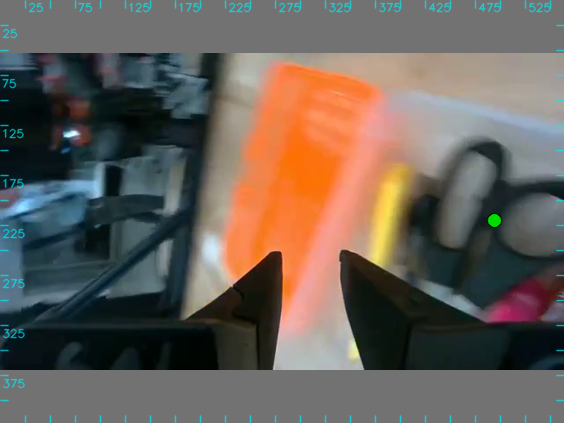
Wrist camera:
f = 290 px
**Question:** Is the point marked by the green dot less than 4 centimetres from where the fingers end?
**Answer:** nope

